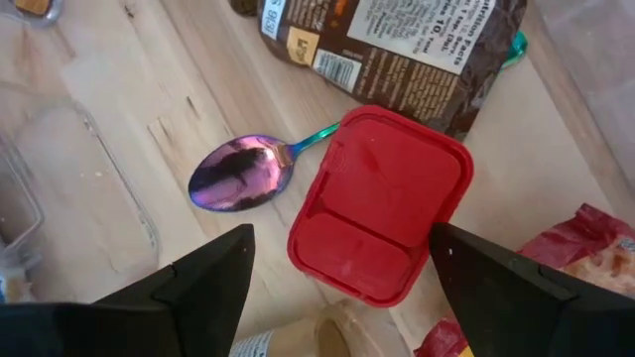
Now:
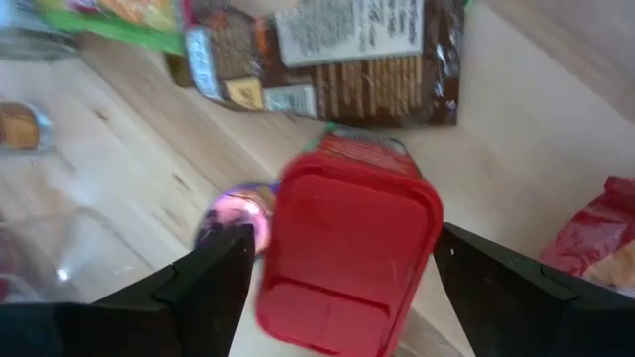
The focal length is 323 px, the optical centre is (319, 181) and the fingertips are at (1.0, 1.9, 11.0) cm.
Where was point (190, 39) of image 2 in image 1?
out of view
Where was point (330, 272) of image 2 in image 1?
[368, 208]
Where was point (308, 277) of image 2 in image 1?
[347, 211]
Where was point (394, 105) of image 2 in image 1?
[420, 109]
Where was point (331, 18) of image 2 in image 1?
[405, 16]
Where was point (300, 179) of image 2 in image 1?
[360, 122]
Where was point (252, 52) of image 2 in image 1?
[327, 11]
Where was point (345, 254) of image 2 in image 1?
[386, 195]
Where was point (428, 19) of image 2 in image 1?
[476, 53]
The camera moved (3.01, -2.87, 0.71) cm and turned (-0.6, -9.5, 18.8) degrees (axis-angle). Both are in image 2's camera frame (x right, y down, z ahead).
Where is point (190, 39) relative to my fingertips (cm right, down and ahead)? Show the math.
In image 1: out of view, so can't triangulate
Depth by eye ~ 14.5 cm
Right of the camera ~ -5.9 cm
Down from the camera ~ -6.5 cm
From the fingertips = (right, down, depth) - fingertips = (-5.9, -6.5, 14.5) - (1.0, 1.9, 11.0) = (-6.9, -8.4, 3.5) cm
Between the fingers? no
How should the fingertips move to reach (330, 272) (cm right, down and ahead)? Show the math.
In image 1: (368, 208)
Lens distortion: small
Corrected for the turn = (368, 208) rotated by (0.6, 9.5, -18.8) degrees = (430, 179)
Disparity in x = 430 - 330 = 100 px
Pixels from centre = 430 - 319 = 111 px
Depth = (focal length * move right - pixels from centre * move ahead) / disparity = (323 * 3.01 - 111 * 0.71) / 100 = (972.23 - 78.81) / 100 = 893.42 / 100 = 8.9 cm
Right of the camera = (x - centre x) * depth / focal length = (330 - 319) * 8.9 / 323 = 0.3 cm
Down from the camera = (y - centre y) * depth / focal length = (272 - 181) * 8.9 / 323 = 2.5 cm
From the fingertips = (right, down, depth) - fingertips = (0.3, 2.5, 8.9) - (1.0, 1.9, 11.0) = (-0.7, 0.6, -2.1) cm
Between the fingers? yes
